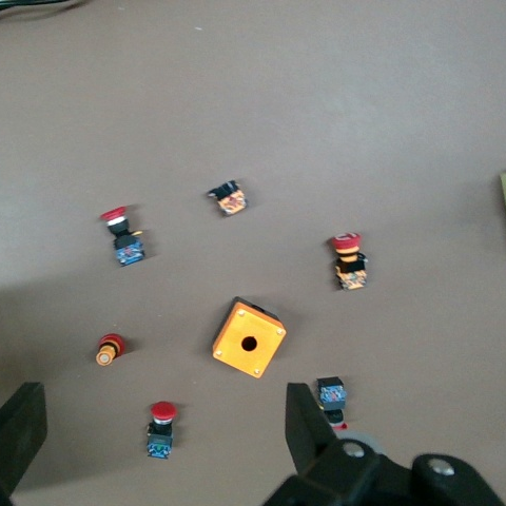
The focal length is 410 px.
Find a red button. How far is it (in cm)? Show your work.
Pixel: (163, 431)
Edge pixels: (157, 458), (164, 401)
Span in pixels = sqrt((164 - 157)^2 + (458 - 401)^2) = 57 px
Physical span ≈ 8.5 cm
Depth = focal length * physical span / span in pixels = 410 * 8.5 / 57 = 61.1 cm
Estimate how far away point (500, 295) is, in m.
0.592
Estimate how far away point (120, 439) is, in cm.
64.7
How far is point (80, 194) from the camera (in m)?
0.579
